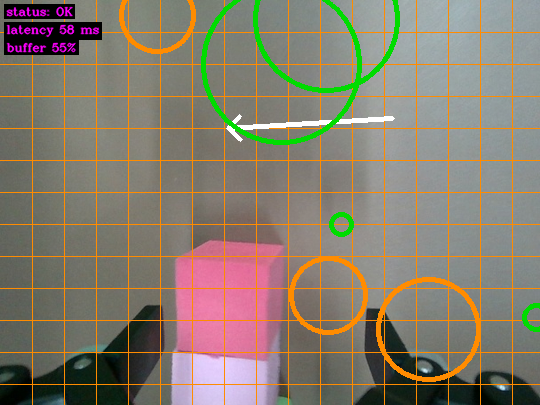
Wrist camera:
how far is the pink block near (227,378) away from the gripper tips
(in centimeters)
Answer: 7.6 cm
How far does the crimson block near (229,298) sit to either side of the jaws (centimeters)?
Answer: 2.4 cm left
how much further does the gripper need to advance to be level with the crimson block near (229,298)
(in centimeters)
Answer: 4.2 cm
